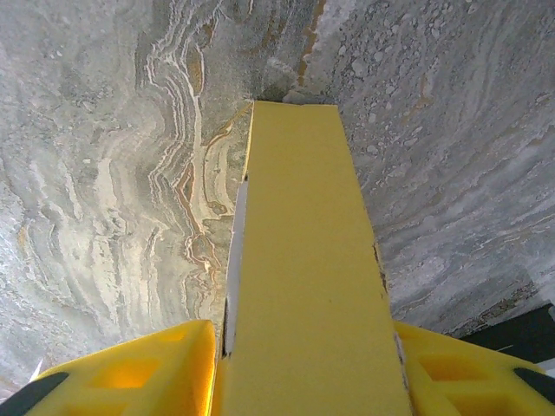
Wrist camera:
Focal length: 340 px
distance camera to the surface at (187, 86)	11.5 cm
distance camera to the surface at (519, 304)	29.6 cm
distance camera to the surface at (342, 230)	7.9 cm
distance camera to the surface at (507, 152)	15.9 cm
